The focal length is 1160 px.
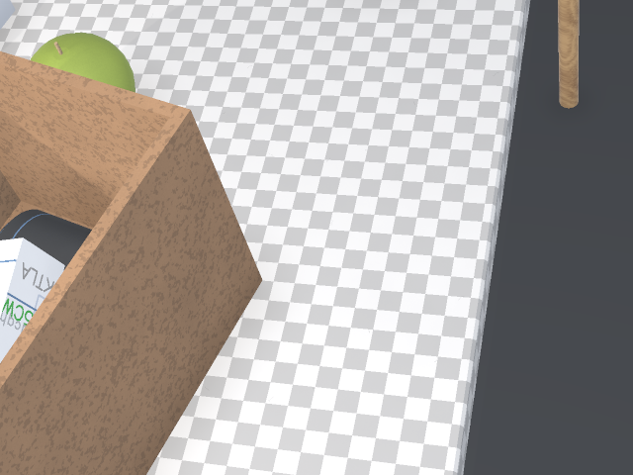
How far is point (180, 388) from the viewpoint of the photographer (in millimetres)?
684

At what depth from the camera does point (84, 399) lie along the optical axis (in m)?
0.594

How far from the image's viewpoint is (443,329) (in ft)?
2.285

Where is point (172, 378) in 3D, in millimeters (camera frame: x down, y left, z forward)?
(81, 83, 672)

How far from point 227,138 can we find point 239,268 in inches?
5.39

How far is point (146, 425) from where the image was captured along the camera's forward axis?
66.1 centimetres

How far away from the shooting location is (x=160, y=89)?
2.778 ft

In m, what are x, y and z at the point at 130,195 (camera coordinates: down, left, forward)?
(-0.021, 0.092, 0.576)

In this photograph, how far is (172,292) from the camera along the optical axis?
64.1cm

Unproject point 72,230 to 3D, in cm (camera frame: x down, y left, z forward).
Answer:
(-0.5, 15.0, 71.4)

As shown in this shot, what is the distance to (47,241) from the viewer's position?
2.312ft

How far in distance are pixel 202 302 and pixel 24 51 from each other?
325 mm

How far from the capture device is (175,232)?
24.58 inches

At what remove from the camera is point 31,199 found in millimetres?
797

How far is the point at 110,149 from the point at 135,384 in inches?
5.35

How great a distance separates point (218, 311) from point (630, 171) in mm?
1092
